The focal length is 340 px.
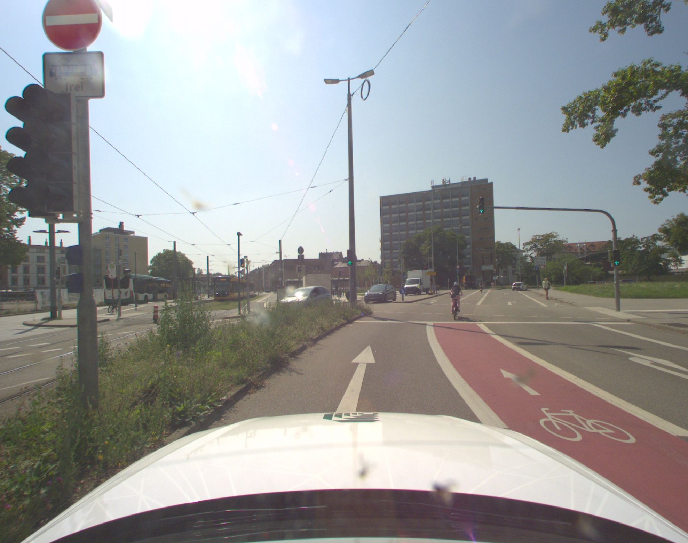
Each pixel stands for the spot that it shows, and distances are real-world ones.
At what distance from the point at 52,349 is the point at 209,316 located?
5.60 metres

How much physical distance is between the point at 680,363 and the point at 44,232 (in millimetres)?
26217

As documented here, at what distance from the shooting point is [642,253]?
7651cm

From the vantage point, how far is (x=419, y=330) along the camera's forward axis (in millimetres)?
11103

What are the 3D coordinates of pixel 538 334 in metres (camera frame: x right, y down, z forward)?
(5.74, 1.86, 9.88)

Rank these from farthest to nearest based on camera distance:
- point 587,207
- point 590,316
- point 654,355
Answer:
point 587,207 → point 590,316 → point 654,355

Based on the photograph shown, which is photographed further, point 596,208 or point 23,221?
point 23,221

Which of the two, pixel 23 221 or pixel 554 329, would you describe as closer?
pixel 554 329

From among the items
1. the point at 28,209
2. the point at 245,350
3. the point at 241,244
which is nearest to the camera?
the point at 245,350

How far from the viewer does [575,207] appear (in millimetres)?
17498

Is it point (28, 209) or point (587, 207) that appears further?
point (28, 209)

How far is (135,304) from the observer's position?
94.2 ft

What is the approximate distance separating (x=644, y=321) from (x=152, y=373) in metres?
16.0

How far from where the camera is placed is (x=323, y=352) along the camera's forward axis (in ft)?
24.5

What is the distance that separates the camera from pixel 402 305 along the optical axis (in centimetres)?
2354

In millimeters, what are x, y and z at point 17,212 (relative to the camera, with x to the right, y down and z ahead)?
(-44291, -7831, 46426)

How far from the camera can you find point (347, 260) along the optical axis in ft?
55.6

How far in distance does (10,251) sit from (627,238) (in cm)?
11320

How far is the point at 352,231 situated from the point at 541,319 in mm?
9389

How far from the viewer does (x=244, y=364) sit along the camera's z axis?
5515mm

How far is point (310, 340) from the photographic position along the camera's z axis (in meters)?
8.45

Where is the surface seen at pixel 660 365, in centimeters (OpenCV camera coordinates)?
(585, 173, 613)

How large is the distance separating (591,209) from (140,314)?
1083 inches
